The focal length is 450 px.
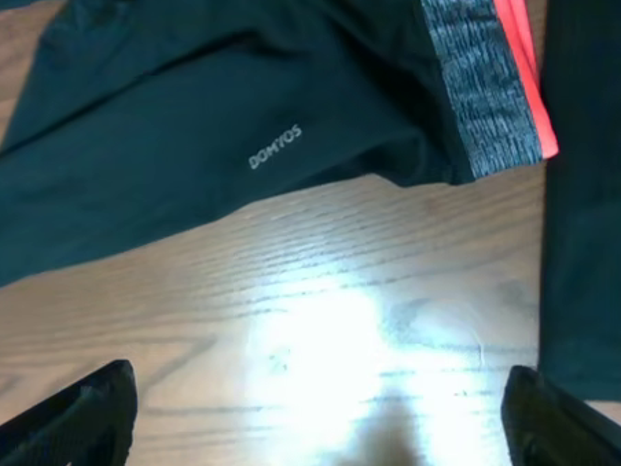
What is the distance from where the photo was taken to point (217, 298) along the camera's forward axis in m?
0.33

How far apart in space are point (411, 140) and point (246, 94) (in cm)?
10.8

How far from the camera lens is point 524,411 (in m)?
0.09

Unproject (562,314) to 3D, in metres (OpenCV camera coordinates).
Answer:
(0.161, 0.052, 0.279)

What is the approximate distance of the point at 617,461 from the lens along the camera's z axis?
0.06 metres

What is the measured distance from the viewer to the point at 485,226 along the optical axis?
10.96 inches

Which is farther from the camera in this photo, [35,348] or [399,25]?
[35,348]

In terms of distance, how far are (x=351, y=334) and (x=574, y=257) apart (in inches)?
6.01

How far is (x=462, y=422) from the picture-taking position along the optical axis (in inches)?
12.42

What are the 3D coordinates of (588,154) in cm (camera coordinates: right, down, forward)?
(16.0, -4.5, 25.1)

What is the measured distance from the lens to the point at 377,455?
33.8 cm

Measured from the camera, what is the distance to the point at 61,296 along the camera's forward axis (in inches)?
14.21

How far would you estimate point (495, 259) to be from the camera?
0.28 meters

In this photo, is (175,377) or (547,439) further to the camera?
(175,377)

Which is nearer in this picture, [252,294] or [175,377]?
[252,294]

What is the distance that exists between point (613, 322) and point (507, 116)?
0.480 ft

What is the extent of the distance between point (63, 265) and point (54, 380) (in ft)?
0.37
